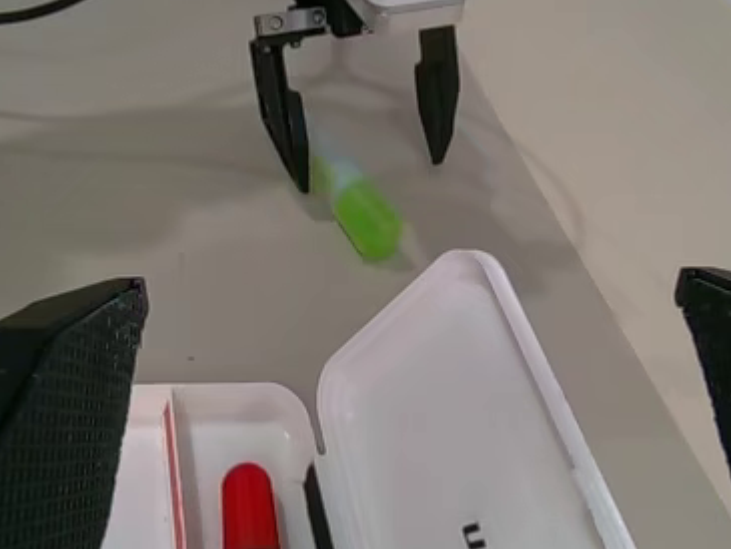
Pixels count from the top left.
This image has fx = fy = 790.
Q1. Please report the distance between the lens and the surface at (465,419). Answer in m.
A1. 0.244 m.

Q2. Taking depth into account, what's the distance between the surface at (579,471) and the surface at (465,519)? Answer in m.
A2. 0.048 m.

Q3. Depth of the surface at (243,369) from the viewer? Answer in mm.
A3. 315 mm.

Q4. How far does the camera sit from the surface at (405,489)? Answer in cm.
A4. 25.6 cm.

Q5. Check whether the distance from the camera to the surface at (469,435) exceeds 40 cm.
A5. No.

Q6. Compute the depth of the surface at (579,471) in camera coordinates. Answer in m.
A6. 0.201 m.

